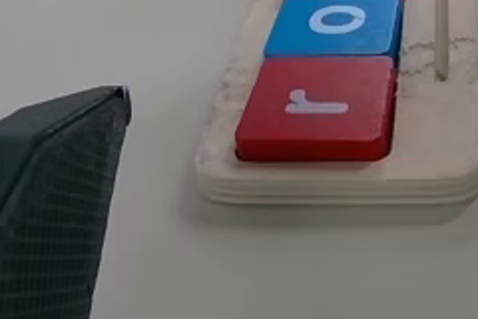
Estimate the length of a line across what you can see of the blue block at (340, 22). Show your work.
True size ≈ 3.1 cm
Opposite edges: (275, 22), (399, 22)
Size in pixels = 399 - 275 = 124 px
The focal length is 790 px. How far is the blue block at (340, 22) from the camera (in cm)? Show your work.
Depth = focal length · true size / size in pixels = 790 · 3.1 / 124 = 19.8 cm
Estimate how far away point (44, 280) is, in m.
0.073
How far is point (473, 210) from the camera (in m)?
0.157
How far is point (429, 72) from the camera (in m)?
0.183
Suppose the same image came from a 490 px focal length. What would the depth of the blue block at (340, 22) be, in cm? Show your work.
Depth = focal length · true size / size in pixels = 490 · 3.1 / 124 = 12.2 cm
